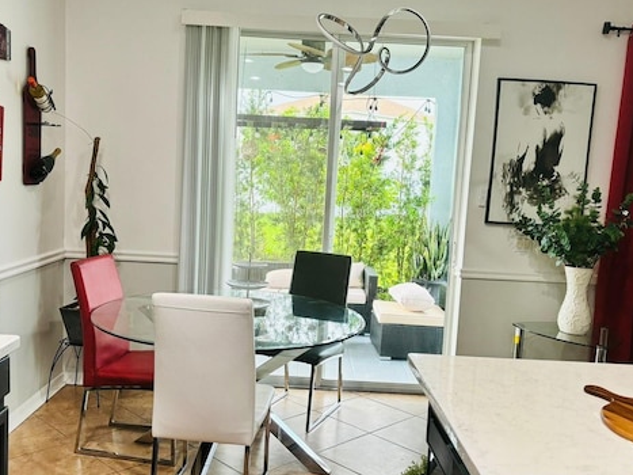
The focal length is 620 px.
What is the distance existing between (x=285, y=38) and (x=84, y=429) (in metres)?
2.64

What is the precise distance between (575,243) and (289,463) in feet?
6.68

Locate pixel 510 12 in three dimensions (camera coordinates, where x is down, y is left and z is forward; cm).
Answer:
(-141, -122, 395)

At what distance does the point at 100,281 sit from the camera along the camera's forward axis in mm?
3170

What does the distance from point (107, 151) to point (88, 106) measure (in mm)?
301

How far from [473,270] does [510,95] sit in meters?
1.14

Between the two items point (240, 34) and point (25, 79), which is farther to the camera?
point (240, 34)

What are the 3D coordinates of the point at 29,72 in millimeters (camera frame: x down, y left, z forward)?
(-902, 1576, 3438)

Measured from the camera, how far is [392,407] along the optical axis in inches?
156

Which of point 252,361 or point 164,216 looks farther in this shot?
point 164,216

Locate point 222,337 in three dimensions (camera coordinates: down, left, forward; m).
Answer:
(0.37, 0.34, 2.29)

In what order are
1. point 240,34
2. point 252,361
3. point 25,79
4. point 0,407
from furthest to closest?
point 240,34 > point 25,79 > point 252,361 > point 0,407

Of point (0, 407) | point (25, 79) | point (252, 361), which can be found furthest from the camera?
point (25, 79)

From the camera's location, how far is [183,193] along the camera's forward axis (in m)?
4.01

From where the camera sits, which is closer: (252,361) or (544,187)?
(252,361)

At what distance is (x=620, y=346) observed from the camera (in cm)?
395

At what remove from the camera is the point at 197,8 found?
3.93 m

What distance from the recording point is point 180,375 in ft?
7.71

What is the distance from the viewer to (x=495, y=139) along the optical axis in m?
4.00

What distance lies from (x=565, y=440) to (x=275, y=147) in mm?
3103

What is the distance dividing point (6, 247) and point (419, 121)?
2.62 meters

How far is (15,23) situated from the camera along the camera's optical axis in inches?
129

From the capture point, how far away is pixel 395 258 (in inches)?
167
